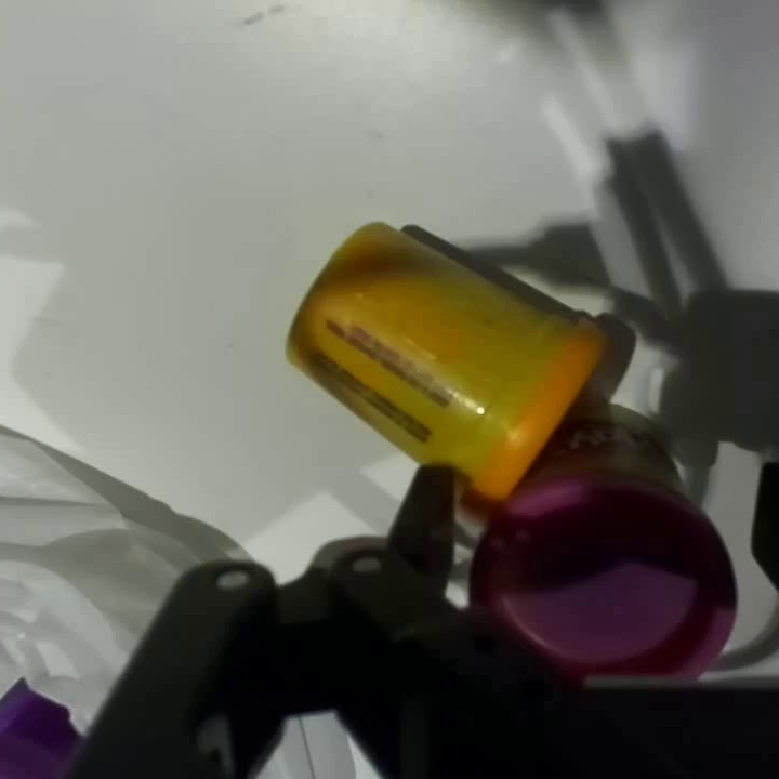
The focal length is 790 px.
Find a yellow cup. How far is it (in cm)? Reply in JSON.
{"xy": [450, 364], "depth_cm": 15.6}
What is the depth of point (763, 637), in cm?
21.3
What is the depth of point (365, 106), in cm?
17.9
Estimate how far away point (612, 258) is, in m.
0.182
